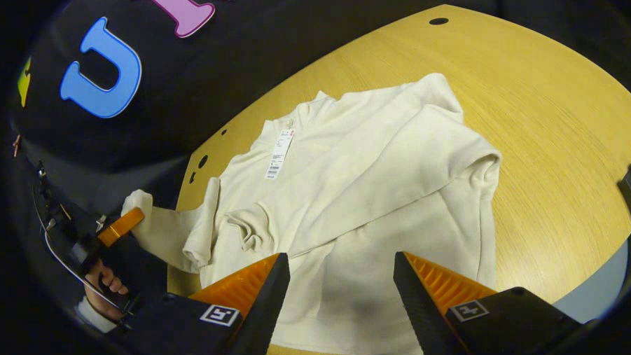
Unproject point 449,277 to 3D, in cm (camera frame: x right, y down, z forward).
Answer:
(7.1, 6.5, 9.6)

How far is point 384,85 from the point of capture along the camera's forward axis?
374 mm

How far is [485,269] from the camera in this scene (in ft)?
0.493

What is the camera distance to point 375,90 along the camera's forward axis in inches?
14.39

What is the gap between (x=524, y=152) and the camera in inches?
6.81

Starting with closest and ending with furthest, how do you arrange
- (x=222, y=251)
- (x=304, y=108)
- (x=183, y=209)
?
(x=222, y=251)
(x=304, y=108)
(x=183, y=209)

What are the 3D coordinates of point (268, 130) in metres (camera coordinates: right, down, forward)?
(-0.109, -0.121, 0.499)

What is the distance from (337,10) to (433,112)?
0.488 meters

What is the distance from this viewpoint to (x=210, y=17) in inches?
14.54

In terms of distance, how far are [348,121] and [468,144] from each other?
21.6 centimetres

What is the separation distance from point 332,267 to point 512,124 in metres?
0.297

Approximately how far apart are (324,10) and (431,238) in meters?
0.630

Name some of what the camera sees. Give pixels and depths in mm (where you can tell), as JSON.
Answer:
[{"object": "white tag", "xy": [279, 154], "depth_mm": 431}, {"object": "wooden table", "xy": [569, 115]}, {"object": "cream garment", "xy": [372, 199], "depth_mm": 238}]

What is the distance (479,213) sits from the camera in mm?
178

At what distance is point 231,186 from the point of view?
483mm

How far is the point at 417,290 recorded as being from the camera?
95mm

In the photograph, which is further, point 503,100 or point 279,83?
point 279,83

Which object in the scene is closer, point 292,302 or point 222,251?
point 292,302
